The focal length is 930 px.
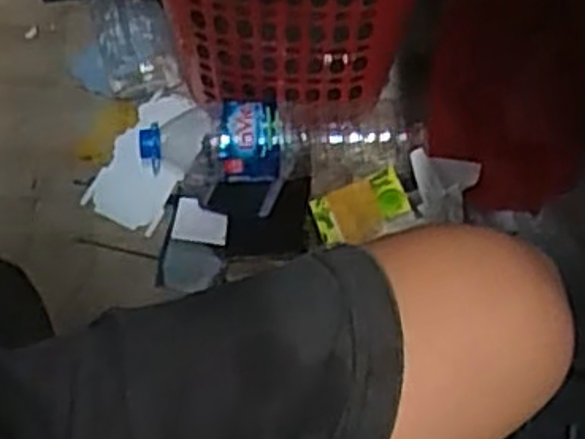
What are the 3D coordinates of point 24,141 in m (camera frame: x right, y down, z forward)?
(-0.300, -0.087, 1.051)

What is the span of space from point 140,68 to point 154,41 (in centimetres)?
3.5

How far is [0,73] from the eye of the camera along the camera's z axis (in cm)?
109.7

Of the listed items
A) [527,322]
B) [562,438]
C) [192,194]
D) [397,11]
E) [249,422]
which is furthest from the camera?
[192,194]

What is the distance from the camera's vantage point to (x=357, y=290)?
44.7 cm

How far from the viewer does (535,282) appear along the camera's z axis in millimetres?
462

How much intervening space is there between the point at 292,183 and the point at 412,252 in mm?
530

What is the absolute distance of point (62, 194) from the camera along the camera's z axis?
3.383ft

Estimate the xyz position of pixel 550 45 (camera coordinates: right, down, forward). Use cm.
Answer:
(23.2, -15.6, 83.0)

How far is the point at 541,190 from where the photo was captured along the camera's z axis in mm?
908

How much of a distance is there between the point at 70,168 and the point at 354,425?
2.261ft

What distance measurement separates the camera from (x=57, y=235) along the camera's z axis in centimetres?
101.1

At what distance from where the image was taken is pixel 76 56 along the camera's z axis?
3.594 ft

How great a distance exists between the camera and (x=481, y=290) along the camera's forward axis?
0.449 metres

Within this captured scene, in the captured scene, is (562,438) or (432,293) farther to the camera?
(562,438)

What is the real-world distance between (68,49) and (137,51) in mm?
110

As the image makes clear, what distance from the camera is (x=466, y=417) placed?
44.9 centimetres

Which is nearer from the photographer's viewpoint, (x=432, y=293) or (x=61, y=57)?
(x=432, y=293)

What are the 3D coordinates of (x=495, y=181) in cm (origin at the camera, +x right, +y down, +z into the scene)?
(20.2, -3.8, 92.3)

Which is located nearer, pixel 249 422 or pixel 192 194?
pixel 249 422

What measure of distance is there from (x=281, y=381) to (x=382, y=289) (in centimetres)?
6.8

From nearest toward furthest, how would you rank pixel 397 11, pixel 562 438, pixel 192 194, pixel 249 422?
1. pixel 249 422
2. pixel 562 438
3. pixel 397 11
4. pixel 192 194

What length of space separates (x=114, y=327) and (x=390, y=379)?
139 millimetres
